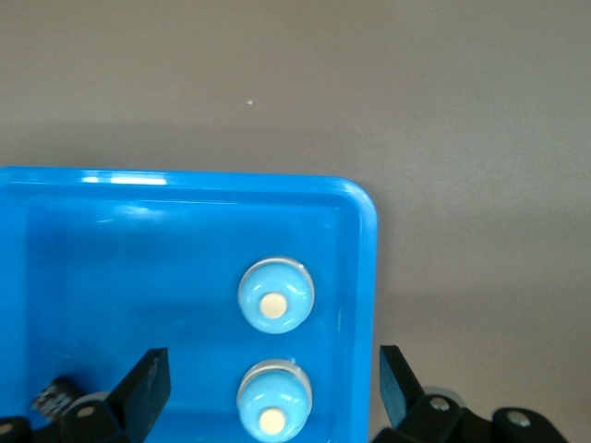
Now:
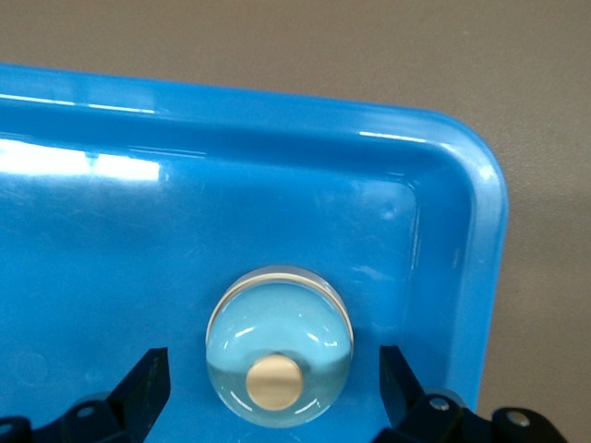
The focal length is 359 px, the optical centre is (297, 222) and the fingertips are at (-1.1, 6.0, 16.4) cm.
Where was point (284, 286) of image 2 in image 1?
[276, 264]
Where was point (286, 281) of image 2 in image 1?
[277, 262]
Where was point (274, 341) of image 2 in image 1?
[272, 288]
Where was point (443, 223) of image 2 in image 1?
[351, 228]
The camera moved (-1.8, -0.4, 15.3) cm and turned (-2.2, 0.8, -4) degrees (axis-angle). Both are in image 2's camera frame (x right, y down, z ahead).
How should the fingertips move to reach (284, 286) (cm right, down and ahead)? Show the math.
Match in image 1: (276, 264)
Lens distortion: small
Corrected for the turn = (276, 264) rotated by (2.2, -0.8, 4) degrees = (269, 248)
Shift in y = 248 - 286 = -38 px
Pixels from centre = 248 - 222 = 26 px
Depth = (focal length * move down - pixels from centre * move ahead) / shift = (359 * (-0.4) - 26 * 15.3) / (-38) = (-143.6 - 397.8) / (-38) = -541.4 / (-38) = 14.2 cm
Right of the camera = (x - centre x) * depth / focal length = (284 - 297) * 14.2 / 359 = -0.5 cm
Down from the camera = (y - centre y) * depth / focal length = (286 - 222) * 14.2 / 359 = 2.5 cm
From the fingertips = (right, down, depth) - fingertips = (-0.5, 2.5, 14.2) - (-1.1, 6.0, 16.4) = (0.6, -3.5, -2.2) cm
Between the fingers? no
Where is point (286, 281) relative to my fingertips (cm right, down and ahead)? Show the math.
Match in image 1: (277, 262)
Lens distortion: small
Corrected for the turn = (277, 262) rotated by (2.2, -0.8, 4) degrees = (270, 246)
Shift in y = 246 - 281 = -35 px
Pixels from centre = 246 - 222 = 24 px
Depth = (focal length * move down - pixels from centre * move ahead) / shift = (359 * (-0.4) - 24 * 15.3) / (-35) = (-143.6 - 367.2) / (-35) = -510.8 / (-35) = 14.6 cm
Right of the camera = (x - centre x) * depth / focal length = (286 - 297) * 14.6 / 359 = -0.4 cm
Down from the camera = (y - centre y) * depth / focal length = (281 - 222) * 14.6 / 359 = 2.4 cm
From the fingertips = (right, down, depth) - fingertips = (-0.4, 2.4, 14.6) - (-1.1, 6.0, 16.4) = (0.7, -3.6, -1.8) cm
Between the fingers? no
